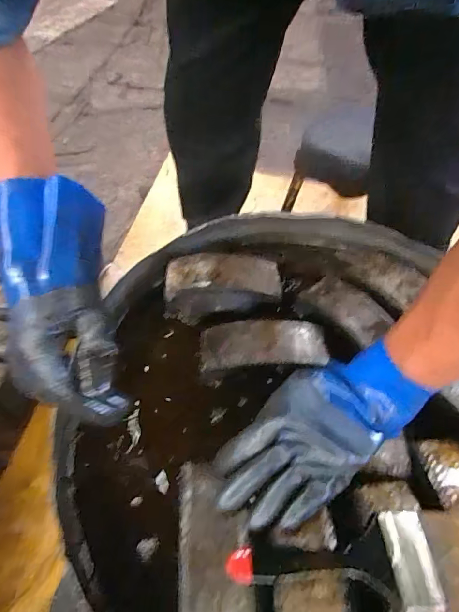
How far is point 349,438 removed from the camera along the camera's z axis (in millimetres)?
377

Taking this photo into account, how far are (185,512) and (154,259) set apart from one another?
327 mm

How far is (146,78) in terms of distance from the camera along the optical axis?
5.749 ft

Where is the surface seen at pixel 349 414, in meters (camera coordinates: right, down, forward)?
(0.116, 0.104, 0.384)

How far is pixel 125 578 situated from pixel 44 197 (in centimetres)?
40.0

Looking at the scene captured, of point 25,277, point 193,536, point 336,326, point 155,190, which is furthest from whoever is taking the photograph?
point 155,190

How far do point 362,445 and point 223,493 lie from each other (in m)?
0.141

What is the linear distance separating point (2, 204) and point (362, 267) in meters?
0.455

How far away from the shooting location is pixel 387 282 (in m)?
0.534

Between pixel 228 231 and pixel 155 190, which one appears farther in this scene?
pixel 155 190

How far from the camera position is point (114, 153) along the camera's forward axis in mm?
1399

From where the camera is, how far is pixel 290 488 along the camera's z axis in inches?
14.48

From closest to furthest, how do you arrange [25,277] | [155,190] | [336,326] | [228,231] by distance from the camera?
[25,277] → [336,326] → [228,231] → [155,190]

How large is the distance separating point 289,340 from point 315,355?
1.40 inches

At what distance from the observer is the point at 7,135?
0.325 meters

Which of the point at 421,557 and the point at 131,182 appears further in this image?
the point at 131,182

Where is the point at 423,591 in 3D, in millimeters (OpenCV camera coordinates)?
(150, 220, 315)

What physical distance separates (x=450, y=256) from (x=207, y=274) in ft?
1.022

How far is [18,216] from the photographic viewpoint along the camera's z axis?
32.5 cm

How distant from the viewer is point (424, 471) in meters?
0.412

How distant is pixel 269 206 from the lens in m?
1.320

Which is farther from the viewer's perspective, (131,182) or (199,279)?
(131,182)

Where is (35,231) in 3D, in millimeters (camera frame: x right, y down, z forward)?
(-168, -65, 326)
